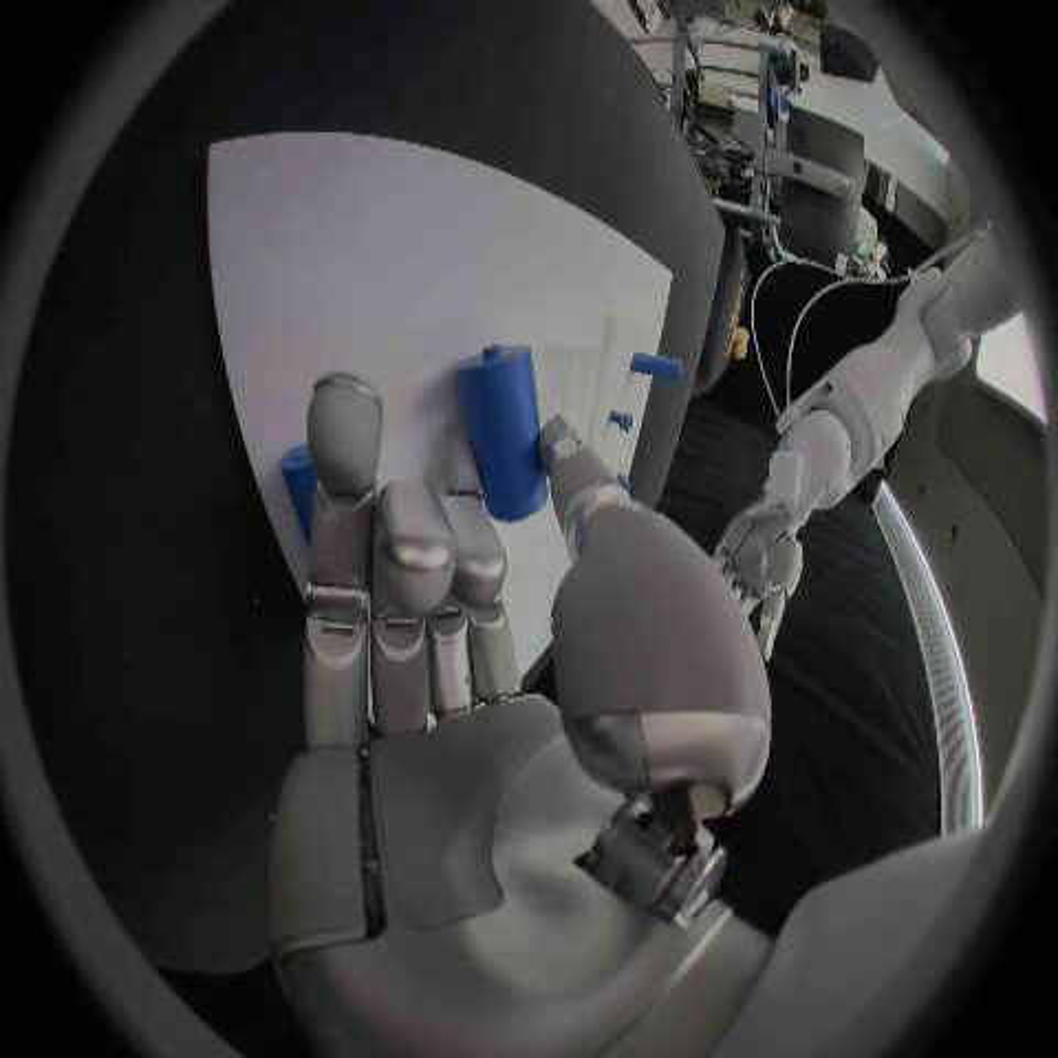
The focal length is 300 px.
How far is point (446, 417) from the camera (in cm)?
13.2
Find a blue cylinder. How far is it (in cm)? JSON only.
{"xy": [510, 430], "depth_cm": 12.2}
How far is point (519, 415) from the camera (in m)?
0.120
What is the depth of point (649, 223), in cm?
20.0
